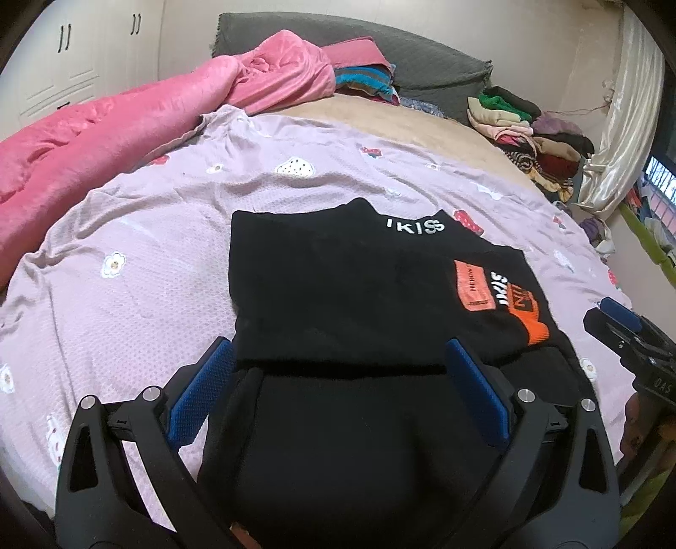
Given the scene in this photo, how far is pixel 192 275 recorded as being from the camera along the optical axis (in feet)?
0.714

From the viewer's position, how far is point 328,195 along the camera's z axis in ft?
1.122

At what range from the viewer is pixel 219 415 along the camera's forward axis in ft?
0.428

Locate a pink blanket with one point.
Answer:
[105, 126]

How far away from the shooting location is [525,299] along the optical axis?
0.836 feet

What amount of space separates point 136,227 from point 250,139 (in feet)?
0.898

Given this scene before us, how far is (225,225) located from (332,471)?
252mm

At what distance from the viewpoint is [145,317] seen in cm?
17.7

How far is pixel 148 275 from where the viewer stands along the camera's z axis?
0.677 feet

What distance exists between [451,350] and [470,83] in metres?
2.198

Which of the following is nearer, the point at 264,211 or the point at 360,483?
the point at 360,483

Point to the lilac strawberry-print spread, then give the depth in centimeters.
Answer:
(126, 262), 20.9 centimeters

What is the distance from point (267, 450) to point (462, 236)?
13.36 inches

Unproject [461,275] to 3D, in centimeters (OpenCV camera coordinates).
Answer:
(13.6, 0.7, 26.3)

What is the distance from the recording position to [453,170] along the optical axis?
565 mm

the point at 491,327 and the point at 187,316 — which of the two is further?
the point at 491,327

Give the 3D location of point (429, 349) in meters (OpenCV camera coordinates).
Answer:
(0.074, 0.064, 0.193)

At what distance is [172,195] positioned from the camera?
0.909 ft

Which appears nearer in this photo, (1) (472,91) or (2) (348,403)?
(2) (348,403)
